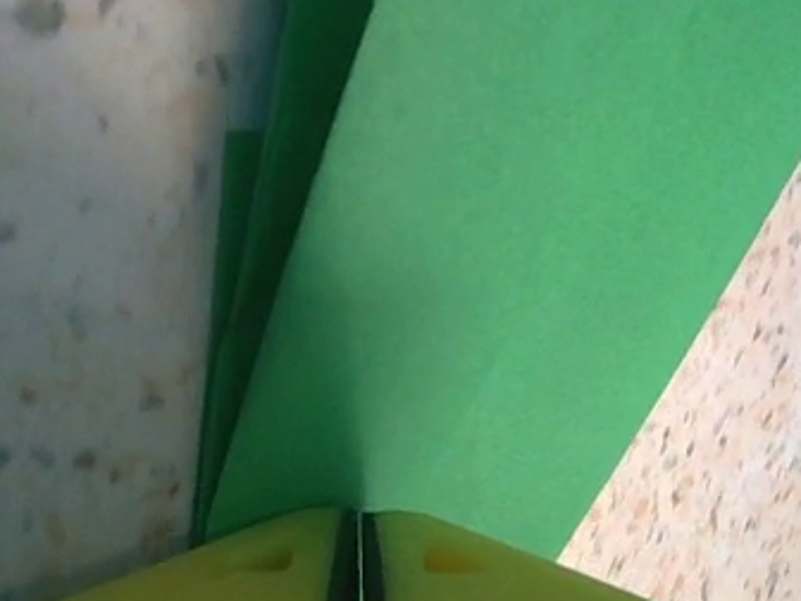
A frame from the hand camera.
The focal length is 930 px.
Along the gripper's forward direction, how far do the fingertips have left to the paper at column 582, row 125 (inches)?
The paper at column 582, row 125: 1.0in.
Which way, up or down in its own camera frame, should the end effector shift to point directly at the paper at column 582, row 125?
Shift up.
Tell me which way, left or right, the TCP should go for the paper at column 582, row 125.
right
